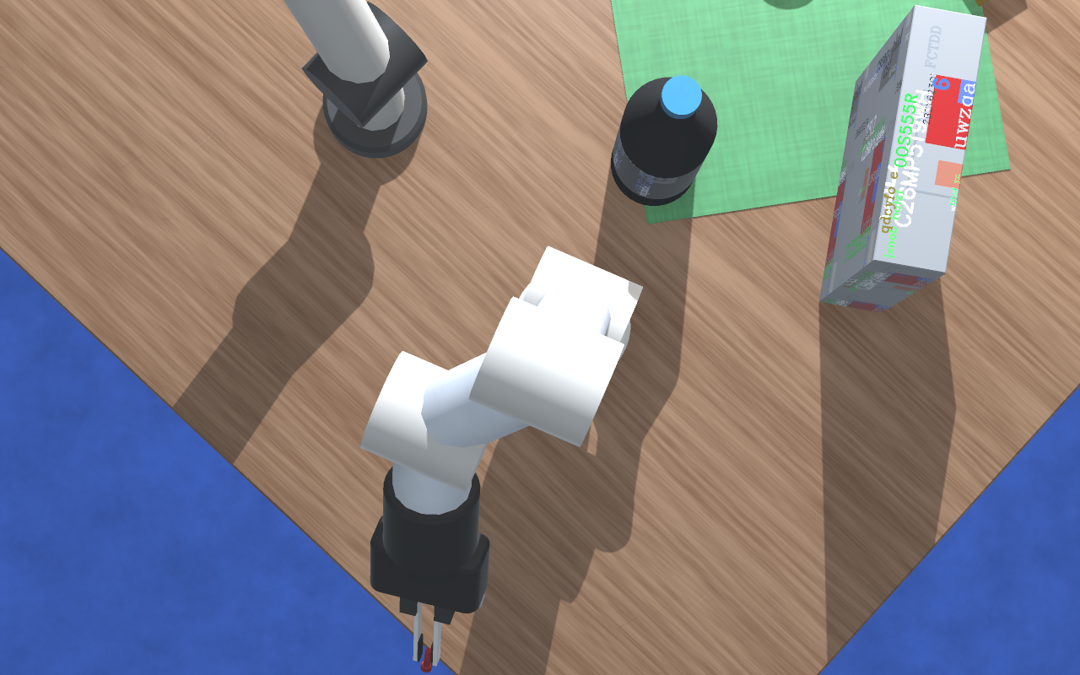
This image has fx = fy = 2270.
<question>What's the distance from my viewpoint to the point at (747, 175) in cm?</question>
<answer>Around 200 centimeters.</answer>
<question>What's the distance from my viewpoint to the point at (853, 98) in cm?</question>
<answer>Around 200 centimeters.</answer>
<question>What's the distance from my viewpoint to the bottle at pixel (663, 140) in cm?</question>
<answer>Around 177 centimeters.</answer>
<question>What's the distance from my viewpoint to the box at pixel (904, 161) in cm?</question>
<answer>Around 171 centimeters.</answer>
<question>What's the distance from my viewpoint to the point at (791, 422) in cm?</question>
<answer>Around 198 centimeters.</answer>
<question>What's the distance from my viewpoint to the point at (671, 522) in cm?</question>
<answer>Around 197 centimeters.</answer>
